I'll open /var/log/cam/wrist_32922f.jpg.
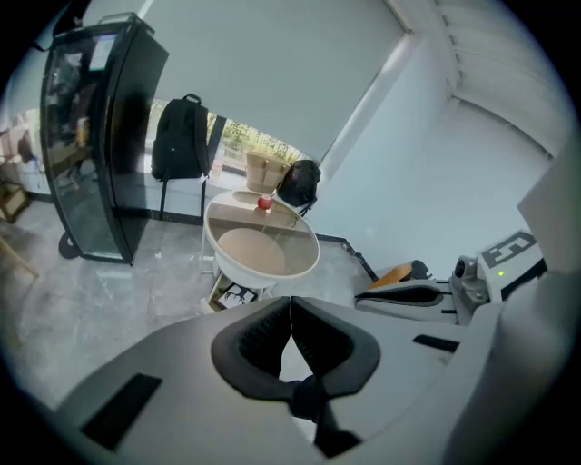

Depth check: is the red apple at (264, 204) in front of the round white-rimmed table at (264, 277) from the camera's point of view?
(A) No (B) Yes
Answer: A
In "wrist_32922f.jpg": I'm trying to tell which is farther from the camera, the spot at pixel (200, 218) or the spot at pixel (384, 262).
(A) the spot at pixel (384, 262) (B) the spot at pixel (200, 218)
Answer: A
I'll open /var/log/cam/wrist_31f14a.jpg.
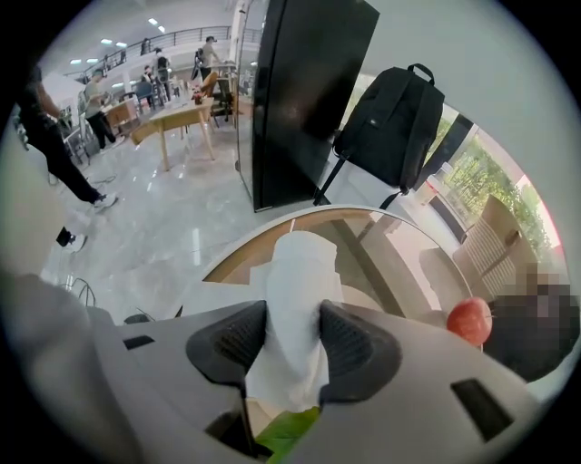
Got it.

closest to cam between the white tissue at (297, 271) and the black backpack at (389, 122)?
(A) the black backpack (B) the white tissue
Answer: B
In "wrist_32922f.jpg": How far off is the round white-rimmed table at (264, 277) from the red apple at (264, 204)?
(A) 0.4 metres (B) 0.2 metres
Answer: A
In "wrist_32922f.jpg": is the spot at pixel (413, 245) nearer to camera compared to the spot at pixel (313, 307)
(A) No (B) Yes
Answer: A
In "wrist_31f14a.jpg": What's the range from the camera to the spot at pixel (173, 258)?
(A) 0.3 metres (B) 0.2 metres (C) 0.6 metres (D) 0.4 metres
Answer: C
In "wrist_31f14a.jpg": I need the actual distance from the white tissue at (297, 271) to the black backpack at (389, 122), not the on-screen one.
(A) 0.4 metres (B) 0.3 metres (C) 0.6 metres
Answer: C
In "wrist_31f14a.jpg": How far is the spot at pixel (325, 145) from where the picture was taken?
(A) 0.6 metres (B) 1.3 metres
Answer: A
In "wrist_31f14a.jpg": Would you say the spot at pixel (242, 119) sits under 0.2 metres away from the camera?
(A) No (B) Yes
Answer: A
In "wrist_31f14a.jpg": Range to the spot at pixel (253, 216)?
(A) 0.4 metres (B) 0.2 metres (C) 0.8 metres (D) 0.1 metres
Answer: C
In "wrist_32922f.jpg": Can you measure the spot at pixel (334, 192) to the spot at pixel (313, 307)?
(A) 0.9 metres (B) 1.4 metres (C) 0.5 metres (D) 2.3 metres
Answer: B
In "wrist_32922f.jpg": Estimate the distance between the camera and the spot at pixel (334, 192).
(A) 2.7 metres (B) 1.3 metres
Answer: B
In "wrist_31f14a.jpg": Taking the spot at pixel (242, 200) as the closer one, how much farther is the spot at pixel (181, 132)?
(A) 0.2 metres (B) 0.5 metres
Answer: B
